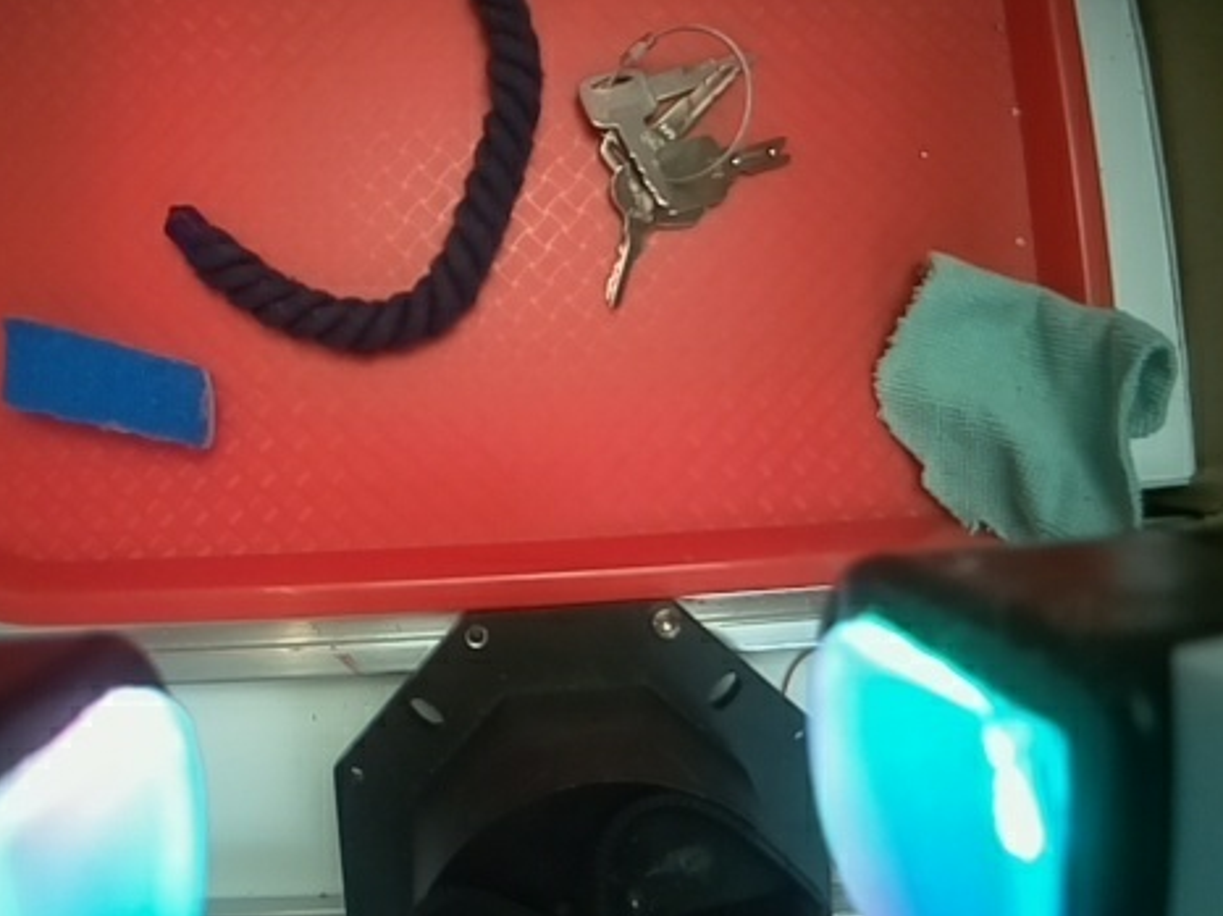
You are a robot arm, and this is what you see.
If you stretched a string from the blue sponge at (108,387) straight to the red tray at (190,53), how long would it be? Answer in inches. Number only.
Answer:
4.8
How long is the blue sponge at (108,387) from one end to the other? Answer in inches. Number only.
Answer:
2.9
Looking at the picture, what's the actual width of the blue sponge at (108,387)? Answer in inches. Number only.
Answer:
1.1
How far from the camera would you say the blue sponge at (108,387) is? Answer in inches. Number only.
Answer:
11.0
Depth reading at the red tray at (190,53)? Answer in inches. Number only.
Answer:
11.9
